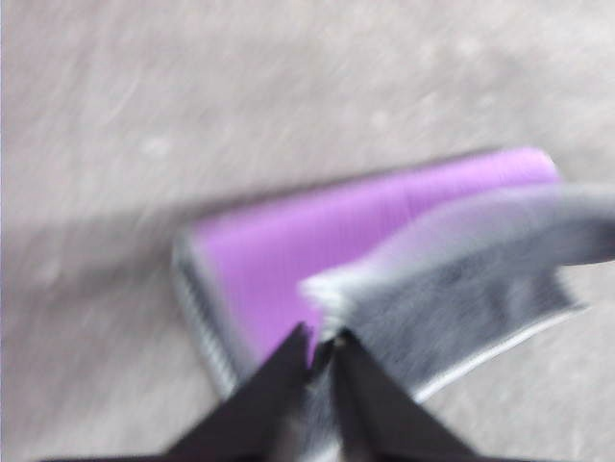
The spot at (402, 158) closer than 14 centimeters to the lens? no
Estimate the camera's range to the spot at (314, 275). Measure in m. 0.199 meters
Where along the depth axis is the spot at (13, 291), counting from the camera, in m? 0.159 meters
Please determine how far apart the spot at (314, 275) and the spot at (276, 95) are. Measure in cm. 9.8 centimeters
